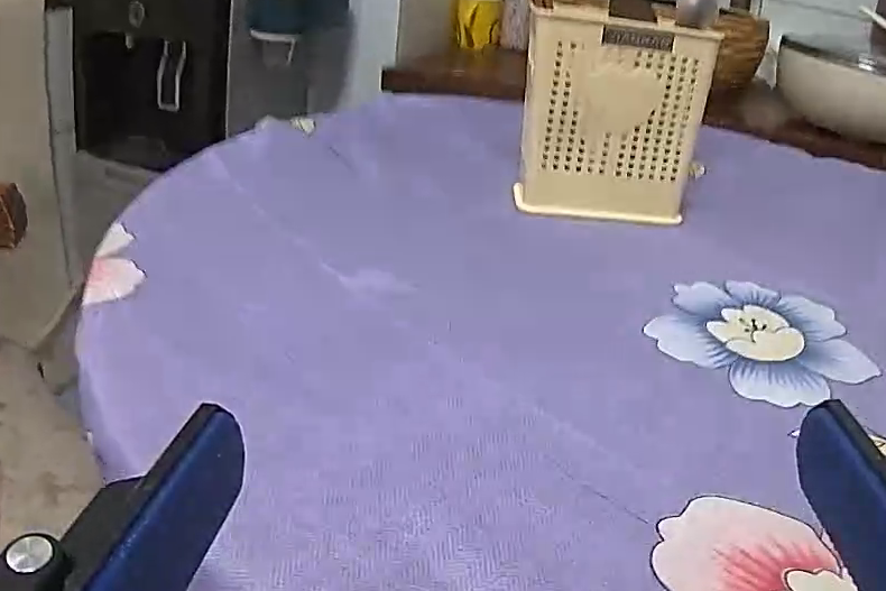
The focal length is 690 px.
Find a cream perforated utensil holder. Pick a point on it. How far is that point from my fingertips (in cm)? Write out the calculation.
Where the fingertips would meet: pixel (516, 389), depth ~ 13.1 cm
Cream perforated utensil holder: pixel (615, 92), depth ~ 49.4 cm
Forward = object depth - fingertip depth = 49.4 - 13.1 = 36.3 cm
Right of the fingertips ~ 7.1 cm
Down from the fingertips ~ -12.0 cm
Distance = sqrt(forward**2 + right**2 + down**2) = sqrt(36.3**2 + 7.1**2 + (-12.0)**2) = 38.9 cm
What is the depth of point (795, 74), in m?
0.95
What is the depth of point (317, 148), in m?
0.60
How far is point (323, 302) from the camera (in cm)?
36.5
